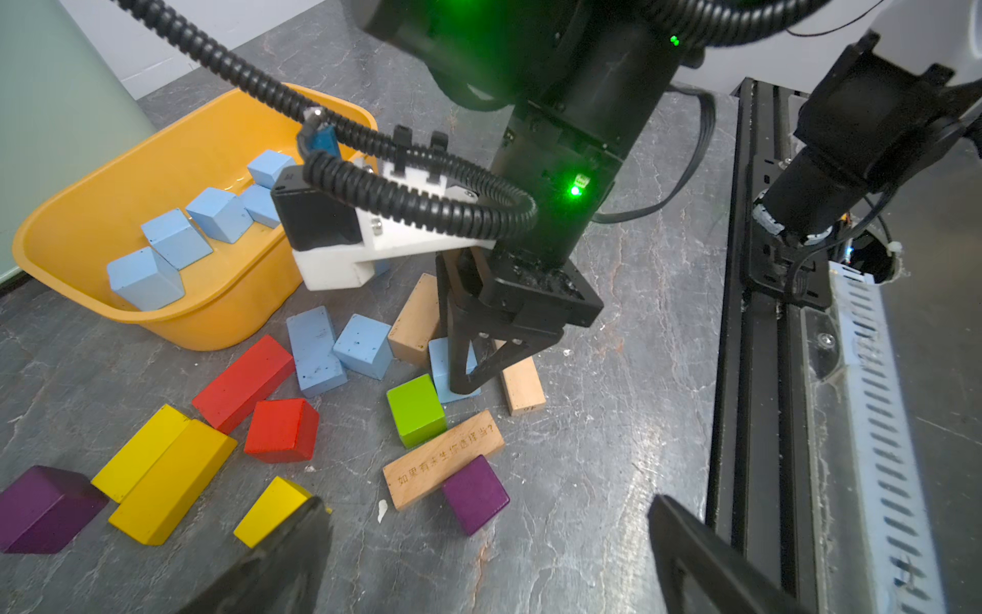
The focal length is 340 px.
**What is the current distance between the fingertips and the yellow bin at <104, 201>?**
36.7 cm

**Estimate how far from the lens the yellow brick at <161, 497> is.**
19.8 cm

**Left of the end effector or right of it, where's the yellow brick at <161, 497>?**
left

**What's the distance from my viewpoint to the green cube at <417, 410>?**
21.6 cm

